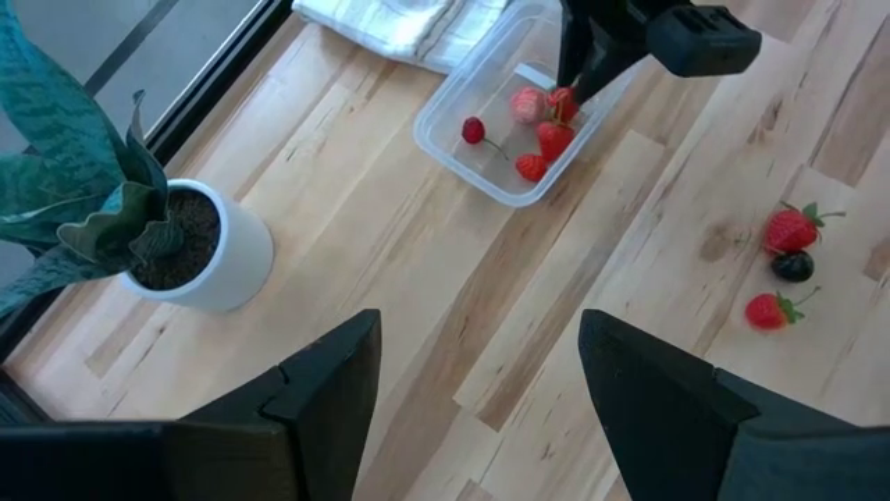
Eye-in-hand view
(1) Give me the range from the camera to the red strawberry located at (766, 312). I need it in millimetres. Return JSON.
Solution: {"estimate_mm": 335}
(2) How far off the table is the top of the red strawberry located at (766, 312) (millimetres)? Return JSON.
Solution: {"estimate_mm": 17}
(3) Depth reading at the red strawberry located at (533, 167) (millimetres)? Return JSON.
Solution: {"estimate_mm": 383}
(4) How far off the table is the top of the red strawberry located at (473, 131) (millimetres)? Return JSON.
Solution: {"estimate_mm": 17}
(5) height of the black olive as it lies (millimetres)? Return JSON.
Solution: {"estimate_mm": 21}
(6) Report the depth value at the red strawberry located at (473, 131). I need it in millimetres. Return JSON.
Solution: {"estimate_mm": 402}
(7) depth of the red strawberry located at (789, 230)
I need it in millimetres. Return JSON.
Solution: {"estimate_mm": 338}
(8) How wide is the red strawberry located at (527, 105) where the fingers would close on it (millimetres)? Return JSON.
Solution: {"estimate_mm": 30}
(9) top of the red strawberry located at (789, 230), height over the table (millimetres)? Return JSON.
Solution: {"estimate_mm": 28}
